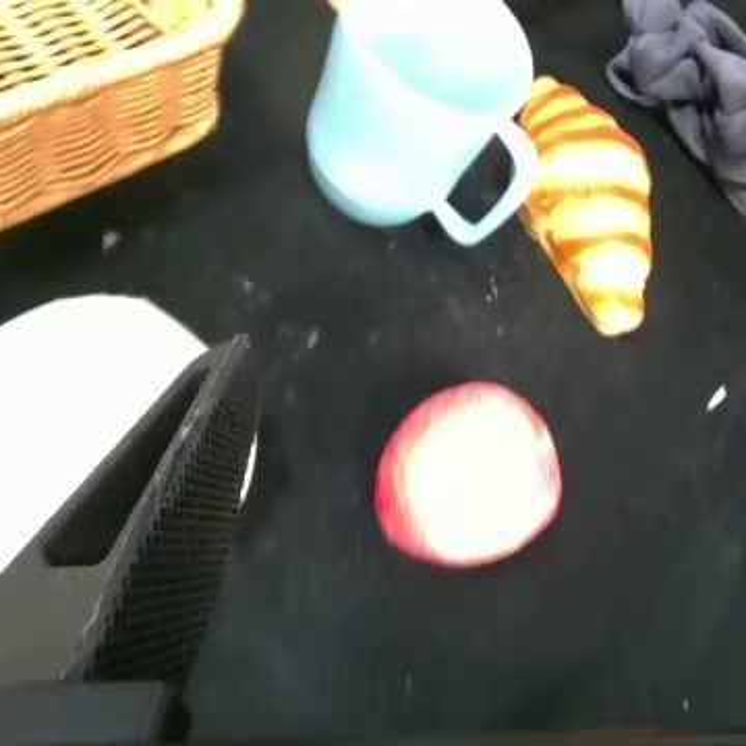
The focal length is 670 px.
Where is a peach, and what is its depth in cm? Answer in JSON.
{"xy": [469, 475], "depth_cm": 23.4}
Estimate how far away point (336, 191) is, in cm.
30.4
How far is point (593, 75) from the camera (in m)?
0.42
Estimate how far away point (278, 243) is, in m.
0.30
